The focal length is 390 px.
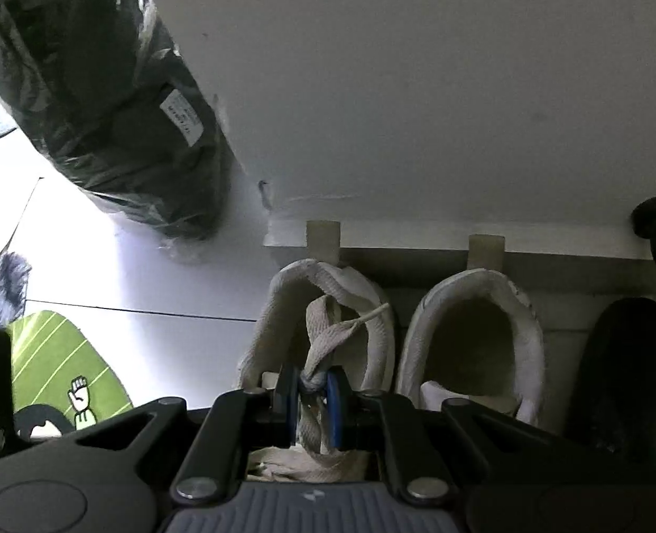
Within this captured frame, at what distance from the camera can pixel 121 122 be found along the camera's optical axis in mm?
254

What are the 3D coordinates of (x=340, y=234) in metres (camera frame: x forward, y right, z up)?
(0.243, 0.007, 0.020)

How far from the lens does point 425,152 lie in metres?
0.183

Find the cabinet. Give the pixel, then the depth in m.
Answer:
[425,82], 0.146 m

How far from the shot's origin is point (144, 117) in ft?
0.875

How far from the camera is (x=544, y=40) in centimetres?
11.4

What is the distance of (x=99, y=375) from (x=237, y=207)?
0.210 meters

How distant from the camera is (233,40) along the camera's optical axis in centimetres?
13.6

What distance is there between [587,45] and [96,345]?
424 millimetres

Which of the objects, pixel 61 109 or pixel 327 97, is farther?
pixel 61 109

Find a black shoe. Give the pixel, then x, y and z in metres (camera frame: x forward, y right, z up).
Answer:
[637, 372], at (0.206, 0.218, -0.071)

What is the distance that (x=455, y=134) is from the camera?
168 millimetres

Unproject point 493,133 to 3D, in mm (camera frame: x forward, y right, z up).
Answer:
(163, 76, 62)

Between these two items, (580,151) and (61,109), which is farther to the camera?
(61,109)

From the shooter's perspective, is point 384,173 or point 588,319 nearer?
point 384,173

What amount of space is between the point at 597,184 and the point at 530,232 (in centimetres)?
5.5

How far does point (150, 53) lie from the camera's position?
0.255 meters

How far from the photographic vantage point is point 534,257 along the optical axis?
22.4cm

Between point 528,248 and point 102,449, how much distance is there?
0.233 m
